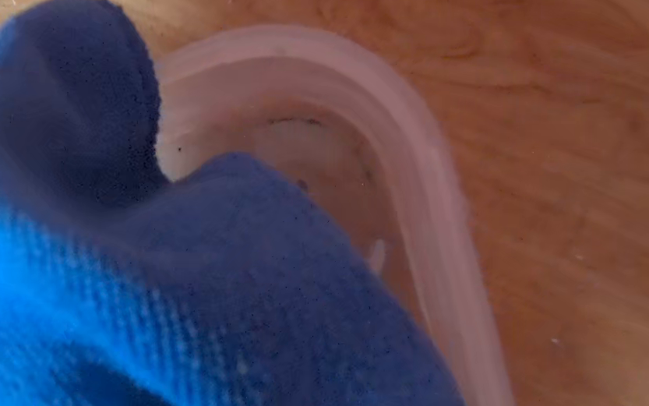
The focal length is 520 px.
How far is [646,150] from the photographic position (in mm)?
158

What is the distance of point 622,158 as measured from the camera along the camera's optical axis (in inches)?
6.24

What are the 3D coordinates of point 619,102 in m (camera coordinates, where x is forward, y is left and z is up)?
(0.158, -0.071, 0.024)

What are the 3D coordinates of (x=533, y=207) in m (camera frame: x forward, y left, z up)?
(0.160, -0.052, -0.001)

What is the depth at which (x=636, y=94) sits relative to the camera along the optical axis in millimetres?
157

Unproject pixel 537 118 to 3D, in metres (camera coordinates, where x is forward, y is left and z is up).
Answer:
(0.159, -0.053, 0.021)

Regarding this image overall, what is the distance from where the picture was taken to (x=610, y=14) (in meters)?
0.16

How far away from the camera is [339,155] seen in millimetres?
162

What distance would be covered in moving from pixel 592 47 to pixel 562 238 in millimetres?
46

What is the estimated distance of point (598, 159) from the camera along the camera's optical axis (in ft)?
0.52

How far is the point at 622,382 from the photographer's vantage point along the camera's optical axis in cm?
16.2

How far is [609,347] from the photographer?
16.2cm

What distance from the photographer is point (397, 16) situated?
0.16m
